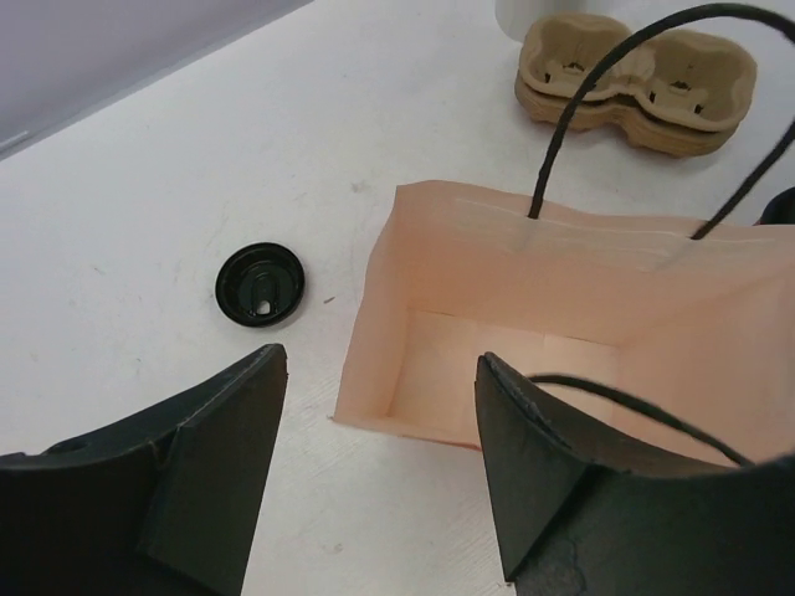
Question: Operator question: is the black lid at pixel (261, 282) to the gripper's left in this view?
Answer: Yep

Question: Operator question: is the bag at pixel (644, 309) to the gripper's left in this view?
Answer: Nope

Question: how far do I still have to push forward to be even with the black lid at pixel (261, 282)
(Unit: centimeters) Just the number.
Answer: 24.9

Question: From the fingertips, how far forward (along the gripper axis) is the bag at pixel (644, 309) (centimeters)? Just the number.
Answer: 13.5

